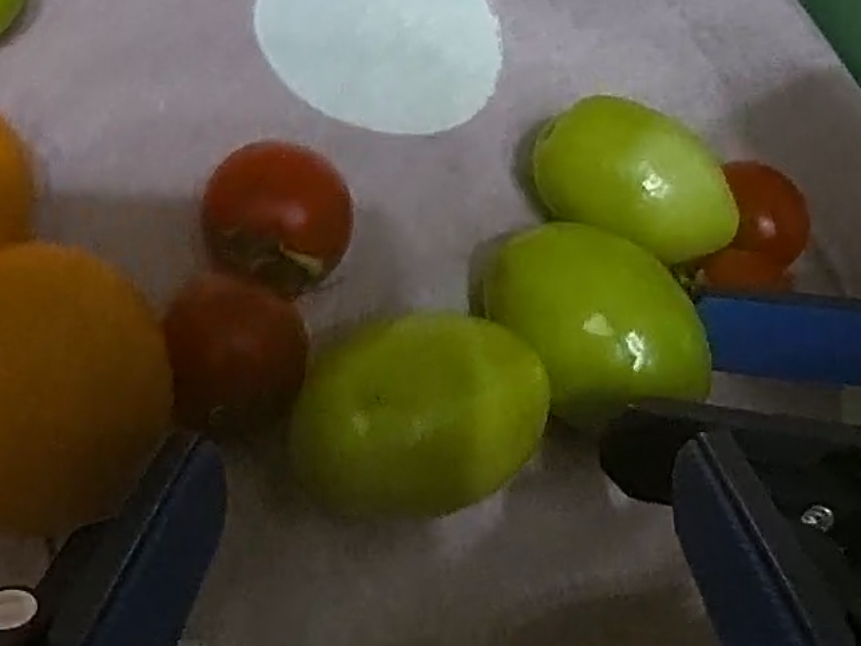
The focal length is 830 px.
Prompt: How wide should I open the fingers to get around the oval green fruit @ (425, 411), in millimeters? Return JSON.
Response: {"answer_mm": 43}

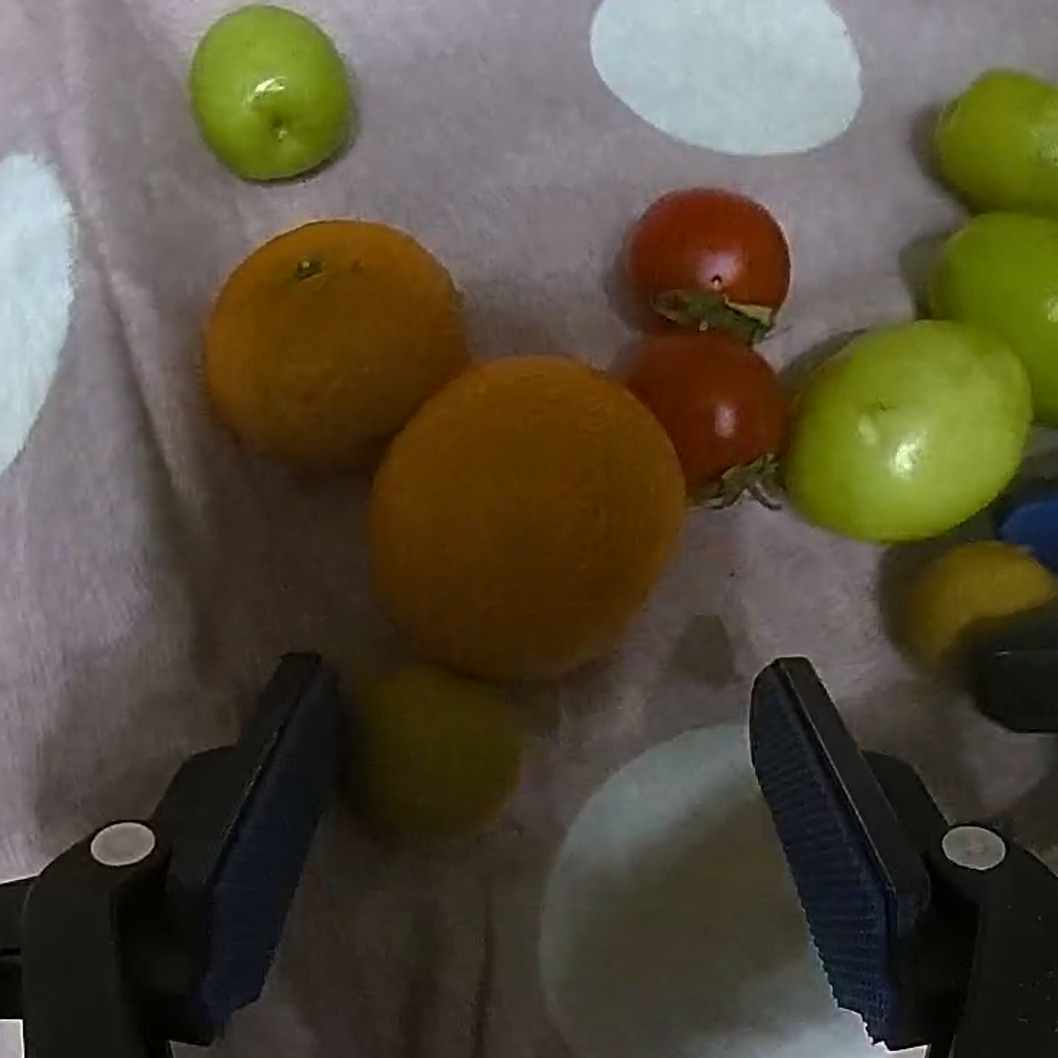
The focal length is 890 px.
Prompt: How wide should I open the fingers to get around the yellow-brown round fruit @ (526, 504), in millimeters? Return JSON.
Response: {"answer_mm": 40}

